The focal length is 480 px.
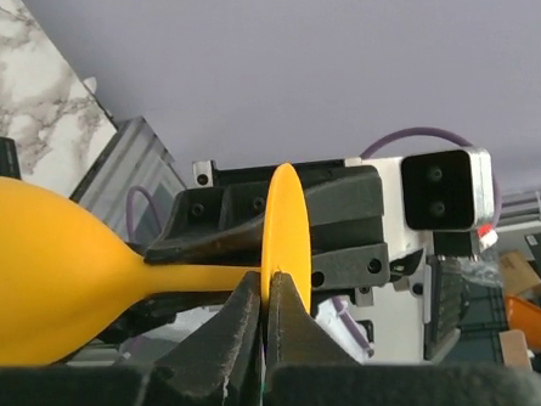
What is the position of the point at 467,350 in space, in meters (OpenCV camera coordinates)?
(0.964, 0.722, 2.257)

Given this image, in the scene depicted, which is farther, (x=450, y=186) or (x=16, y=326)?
(x=450, y=186)

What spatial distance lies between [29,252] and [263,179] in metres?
0.13

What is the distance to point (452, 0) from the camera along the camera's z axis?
51.9cm

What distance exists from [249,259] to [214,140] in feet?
1.81

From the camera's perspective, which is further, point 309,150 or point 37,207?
point 309,150

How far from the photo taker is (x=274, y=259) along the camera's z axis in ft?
0.46

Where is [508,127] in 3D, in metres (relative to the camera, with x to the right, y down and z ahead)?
(0.311, -0.099, 0.610)

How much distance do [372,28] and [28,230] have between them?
0.49 m

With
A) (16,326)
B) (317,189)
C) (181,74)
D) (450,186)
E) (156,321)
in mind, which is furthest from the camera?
(181,74)

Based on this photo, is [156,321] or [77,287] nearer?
[77,287]

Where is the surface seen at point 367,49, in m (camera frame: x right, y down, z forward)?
(0.117, -0.185, 0.575)

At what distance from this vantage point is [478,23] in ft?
1.74

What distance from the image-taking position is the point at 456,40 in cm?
54.8

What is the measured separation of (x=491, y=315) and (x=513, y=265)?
425 millimetres

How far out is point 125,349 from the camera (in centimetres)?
58.8

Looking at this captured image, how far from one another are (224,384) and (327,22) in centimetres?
55.6

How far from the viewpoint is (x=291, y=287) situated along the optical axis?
127mm

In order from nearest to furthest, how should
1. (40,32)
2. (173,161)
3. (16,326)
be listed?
(16,326), (40,32), (173,161)

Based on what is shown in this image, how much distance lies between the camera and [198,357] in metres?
0.08

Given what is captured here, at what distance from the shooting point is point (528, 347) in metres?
2.35

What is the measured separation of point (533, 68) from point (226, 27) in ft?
1.21

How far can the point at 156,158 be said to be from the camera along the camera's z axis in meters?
0.73
